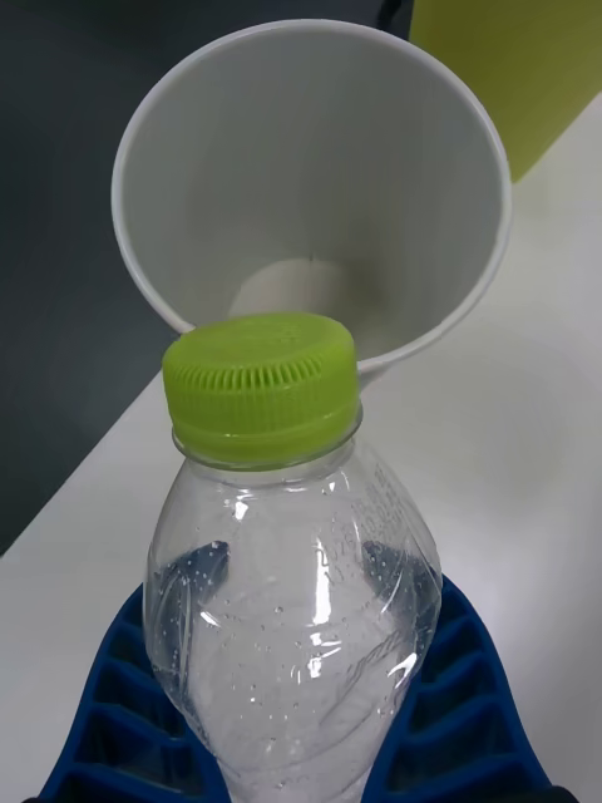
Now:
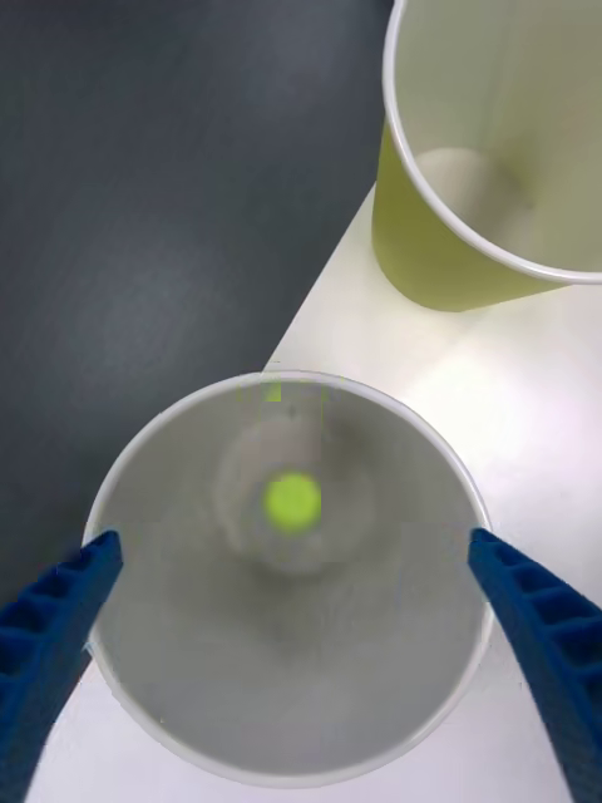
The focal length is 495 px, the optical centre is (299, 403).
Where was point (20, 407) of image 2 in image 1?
[55, 242]
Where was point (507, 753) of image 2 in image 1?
[508, 639]
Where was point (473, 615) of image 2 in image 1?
[486, 250]
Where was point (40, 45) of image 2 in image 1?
out of view
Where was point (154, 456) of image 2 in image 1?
[198, 119]
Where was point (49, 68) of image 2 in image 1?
out of view
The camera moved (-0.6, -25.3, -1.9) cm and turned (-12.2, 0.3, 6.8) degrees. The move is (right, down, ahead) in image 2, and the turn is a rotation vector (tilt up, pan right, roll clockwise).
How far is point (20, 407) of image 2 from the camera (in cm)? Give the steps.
Match in image 1: (55, 242)
Lens distortion: small
Corrected for the turn = (55, 242) rotated by (12.2, -0.3, -6.8) degrees = (3, 149)
Disparity in y = 149 - 407 = -258 px
Pixels from centre = 149 - 403 = -254 px
Depth = (focal length * move down - pixels from centre * move ahead) / disparity = (495 * (-25.3) - (-254) * (-1.9)) / (-258) = (-12523.5 - 482.6) / (-258) = -13006.1 / (-258) = 50.4 cm
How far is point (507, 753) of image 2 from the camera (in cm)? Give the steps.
Match in image 1: (508, 639)
Lens distortion: small
Corrected for the turn = (508, 639) rotated by (12.2, -0.3, -6.8) degrees = (510, 496)
Disparity in y = 496 - 753 = -257 px
Pixels from centre = 496 - 403 = 93 px
Depth = (focal length * move down - pixels from centre * move ahead) / disparity = (495 * (-25.3) - 93 * (-1.9)) / (-257) = (-12523.5 - (-176.7)) / (-257) = -12346.8 / (-257) = 48.0 cm
